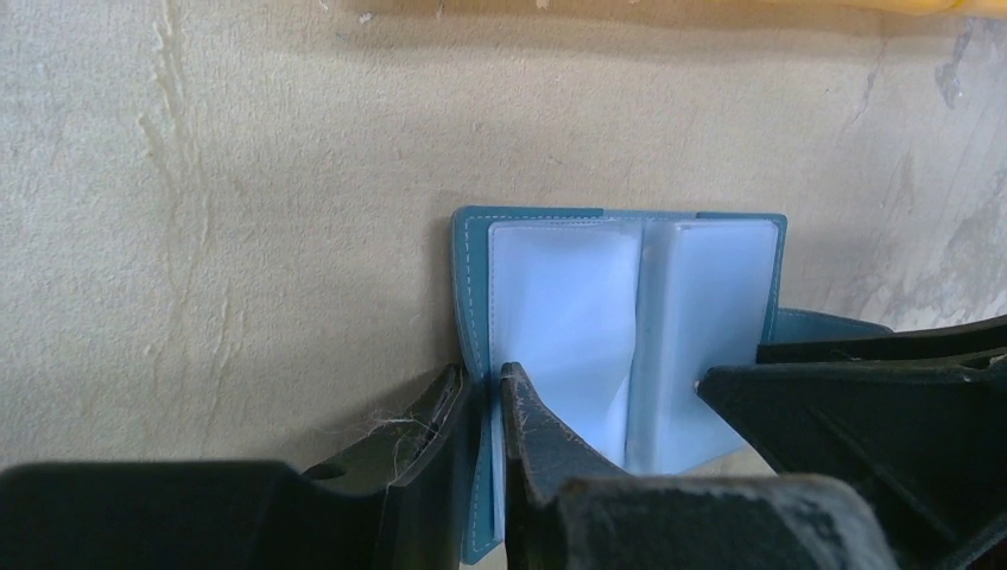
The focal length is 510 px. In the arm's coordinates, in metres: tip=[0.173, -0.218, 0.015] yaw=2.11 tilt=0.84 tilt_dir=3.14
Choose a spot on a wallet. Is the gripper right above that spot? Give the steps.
Wallet: pixel (616, 297)
Where the gripper would land: (472, 369)
Offset right in the picture ~ 0.048 m
Offset up in the picture ~ 0.020 m
Picture right, in the arm's axes = (cos(yaw), sin(yaw)) = (cos(2.11), sin(2.11)) = (-0.513, 0.858)
Picture up, in the arm's axes = (-sin(yaw), cos(yaw)) = (-0.858, -0.513)
Move = offset right * picture right + offset up * picture up = 0.048 * (-0.513, 0.858) + 0.020 * (-0.858, -0.513) = (-0.042, 0.031) m
Goal = tip + move = (0.173, -0.218) + (-0.042, 0.031) = (0.131, -0.187) m
Distance to move = sqrt((-0.042)**2 + 0.031**2) = 0.052 m
Lined up (within 0.02 m)? 0.052 >= 0.02, so no
